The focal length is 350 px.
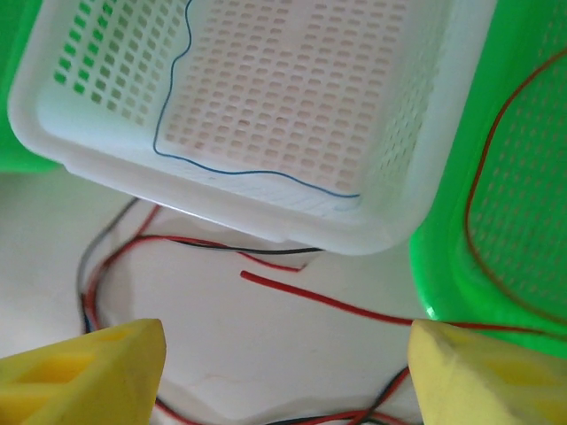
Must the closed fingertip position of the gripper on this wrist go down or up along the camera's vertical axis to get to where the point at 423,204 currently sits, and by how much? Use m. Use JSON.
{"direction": "up", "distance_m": 0.037}

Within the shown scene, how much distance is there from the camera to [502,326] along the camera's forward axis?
163mm

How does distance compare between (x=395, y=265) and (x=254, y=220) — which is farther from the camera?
(x=395, y=265)

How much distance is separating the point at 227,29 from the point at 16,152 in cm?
20.0

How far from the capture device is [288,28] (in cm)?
29.5

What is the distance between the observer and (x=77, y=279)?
31.5cm

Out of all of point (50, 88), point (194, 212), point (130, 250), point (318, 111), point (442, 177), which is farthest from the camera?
point (130, 250)

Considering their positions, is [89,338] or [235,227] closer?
[89,338]

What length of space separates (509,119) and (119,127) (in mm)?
296

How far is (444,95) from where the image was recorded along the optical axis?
6.51 inches

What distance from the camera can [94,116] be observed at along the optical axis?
26.0cm

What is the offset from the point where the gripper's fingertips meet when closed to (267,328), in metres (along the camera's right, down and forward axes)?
(-0.013, 0.057, 0.177)

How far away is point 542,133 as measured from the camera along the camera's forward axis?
9.55 inches

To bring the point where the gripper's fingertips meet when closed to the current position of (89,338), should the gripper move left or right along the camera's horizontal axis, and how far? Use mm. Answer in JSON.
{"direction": "left", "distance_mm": 45}

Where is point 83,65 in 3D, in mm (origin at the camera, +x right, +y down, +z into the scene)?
(-142, -106, 247)

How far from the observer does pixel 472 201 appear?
0.25m

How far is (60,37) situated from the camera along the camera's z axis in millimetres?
231

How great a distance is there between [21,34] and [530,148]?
1.193ft

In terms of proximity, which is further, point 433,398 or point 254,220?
point 254,220

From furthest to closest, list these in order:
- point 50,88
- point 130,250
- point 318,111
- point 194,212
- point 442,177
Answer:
1. point 130,250
2. point 318,111
3. point 50,88
4. point 194,212
5. point 442,177

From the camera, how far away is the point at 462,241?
9.58 inches

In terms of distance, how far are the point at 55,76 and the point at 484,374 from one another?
0.29 meters

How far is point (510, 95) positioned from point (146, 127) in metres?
0.29

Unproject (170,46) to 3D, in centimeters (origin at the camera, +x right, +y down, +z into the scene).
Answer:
(-9.7, -14.6, 30.3)

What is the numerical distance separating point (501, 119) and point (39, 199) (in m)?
0.41

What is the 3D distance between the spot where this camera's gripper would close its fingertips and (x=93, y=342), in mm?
47

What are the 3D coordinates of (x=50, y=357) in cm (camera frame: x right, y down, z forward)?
(-4.8, 3.0, 7.1)
